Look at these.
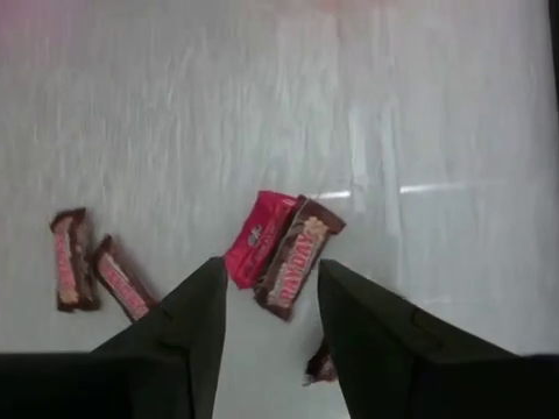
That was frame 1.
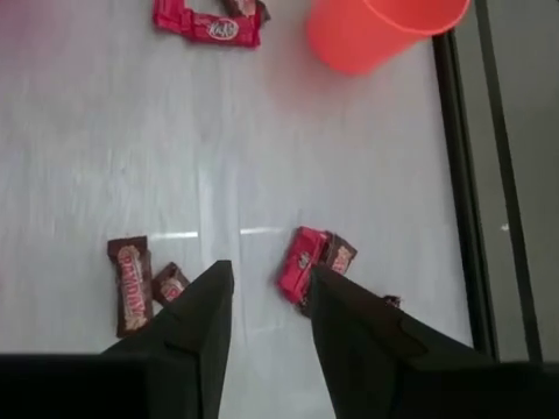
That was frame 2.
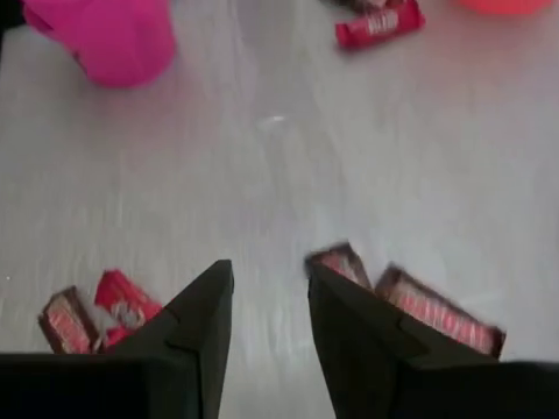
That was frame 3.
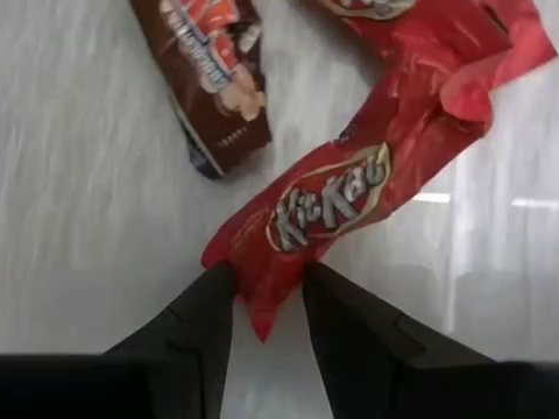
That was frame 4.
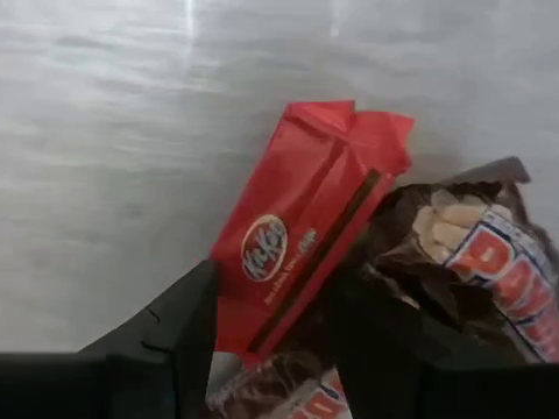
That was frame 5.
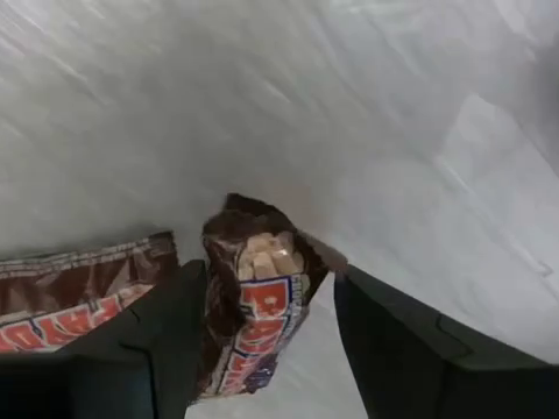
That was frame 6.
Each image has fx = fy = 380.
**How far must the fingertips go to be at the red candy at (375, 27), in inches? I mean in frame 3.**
Approx. 14.4 inches

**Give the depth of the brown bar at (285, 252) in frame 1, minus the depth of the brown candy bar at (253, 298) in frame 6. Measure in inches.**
7.8 inches

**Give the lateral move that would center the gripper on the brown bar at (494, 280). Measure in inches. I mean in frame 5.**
2.0 inches to the right

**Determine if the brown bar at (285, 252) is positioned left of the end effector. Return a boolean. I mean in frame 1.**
False

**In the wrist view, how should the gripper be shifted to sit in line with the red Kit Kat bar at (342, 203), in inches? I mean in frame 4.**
0.6 inches to the right, 1.0 inches up

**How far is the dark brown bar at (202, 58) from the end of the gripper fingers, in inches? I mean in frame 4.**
Approx. 2.4 inches

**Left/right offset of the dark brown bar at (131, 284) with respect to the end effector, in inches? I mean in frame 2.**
4.2 inches to the left

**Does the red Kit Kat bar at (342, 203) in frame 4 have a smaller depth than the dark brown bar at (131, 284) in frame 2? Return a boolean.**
True

